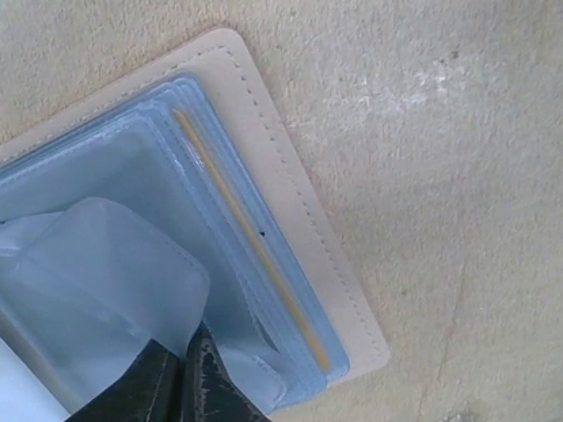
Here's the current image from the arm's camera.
- Does the camera see pixel (314, 88) from a shorter distance than pixel (202, 390)? Yes or no?
- No.
- Pixel (201, 78): more than 200 mm from the lens or not? Yes or no?
- No.
- How much distance lies between pixel (295, 388) and pixel (202, 390), point to point?
- ~77 mm.
- Where along the depth axis is pixel (540, 329), counting from the camera?
- ~176 mm.
- Depth to pixel (295, 388), please.
- ~170 mm.
